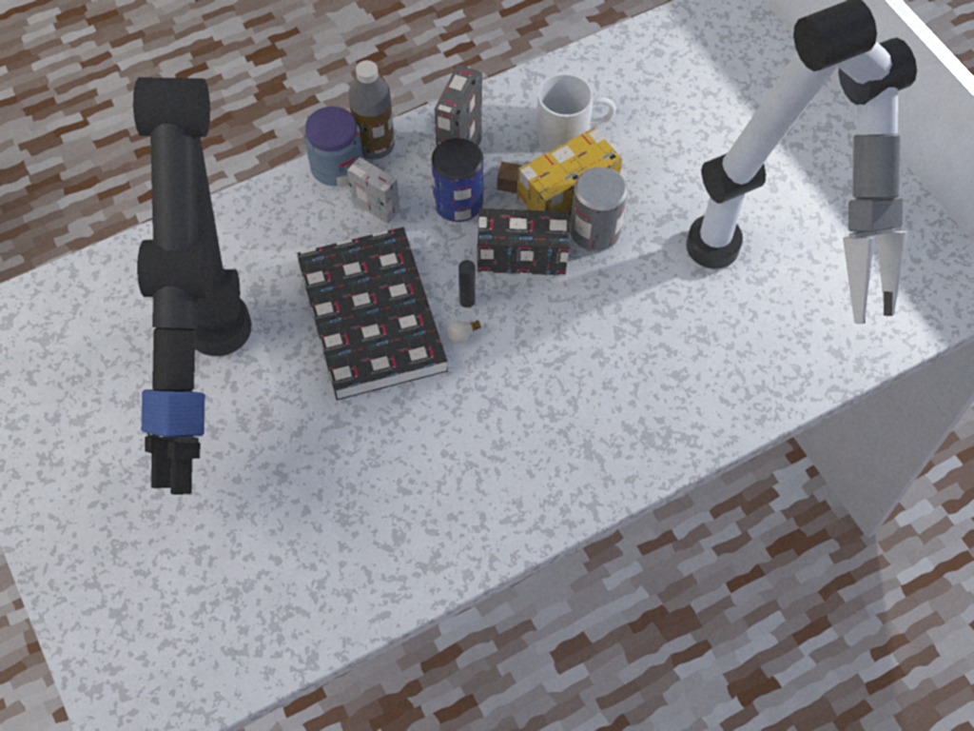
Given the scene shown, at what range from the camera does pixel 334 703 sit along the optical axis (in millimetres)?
2461

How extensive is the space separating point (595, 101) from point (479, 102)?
175 mm

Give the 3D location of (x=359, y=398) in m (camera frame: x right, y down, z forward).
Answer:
(-0.174, 0.045, 1.771)

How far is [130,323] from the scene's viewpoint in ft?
5.985

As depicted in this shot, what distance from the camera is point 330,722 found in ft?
8.017

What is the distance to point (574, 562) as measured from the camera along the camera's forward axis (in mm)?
2598

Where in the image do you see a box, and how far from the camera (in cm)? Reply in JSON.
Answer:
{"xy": [562, 171], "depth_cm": 186.1}

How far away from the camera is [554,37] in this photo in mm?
3255

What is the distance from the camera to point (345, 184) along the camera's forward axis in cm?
193.2

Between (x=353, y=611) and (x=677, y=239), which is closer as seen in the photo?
(x=353, y=611)

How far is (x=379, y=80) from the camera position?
1851 millimetres

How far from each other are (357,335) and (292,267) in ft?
0.542

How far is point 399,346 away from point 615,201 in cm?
35.8

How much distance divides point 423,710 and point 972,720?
103.4cm

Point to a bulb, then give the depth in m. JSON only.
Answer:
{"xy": [462, 330], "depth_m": 1.789}

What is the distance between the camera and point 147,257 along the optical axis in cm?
151.4

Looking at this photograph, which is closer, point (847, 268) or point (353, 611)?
point (847, 268)

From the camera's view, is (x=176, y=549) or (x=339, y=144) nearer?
(x=176, y=549)

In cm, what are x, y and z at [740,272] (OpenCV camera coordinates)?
(36.4, -13.3, 187.2)
